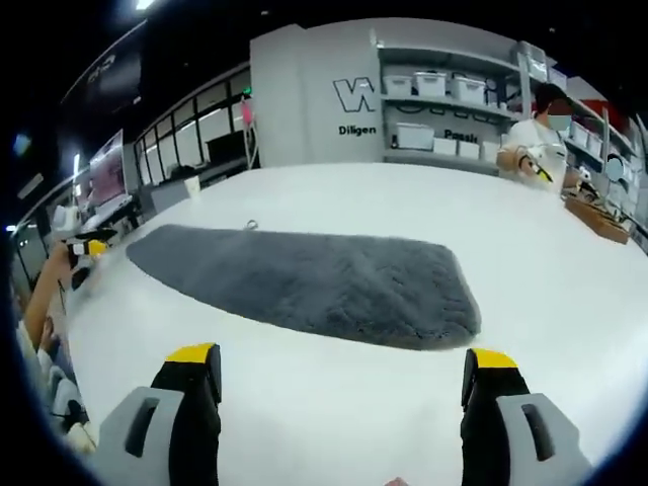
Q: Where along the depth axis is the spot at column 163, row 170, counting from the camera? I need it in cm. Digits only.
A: 401.2
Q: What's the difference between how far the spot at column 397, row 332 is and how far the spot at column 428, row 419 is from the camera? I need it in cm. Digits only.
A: 5.8
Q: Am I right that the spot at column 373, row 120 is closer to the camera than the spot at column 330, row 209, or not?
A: no
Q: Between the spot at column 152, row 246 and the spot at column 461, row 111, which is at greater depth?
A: spot at column 461, row 111
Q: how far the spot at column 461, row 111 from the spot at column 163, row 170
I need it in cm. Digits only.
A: 646.6
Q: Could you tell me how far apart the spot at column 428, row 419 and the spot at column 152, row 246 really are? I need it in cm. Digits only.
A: 53.0
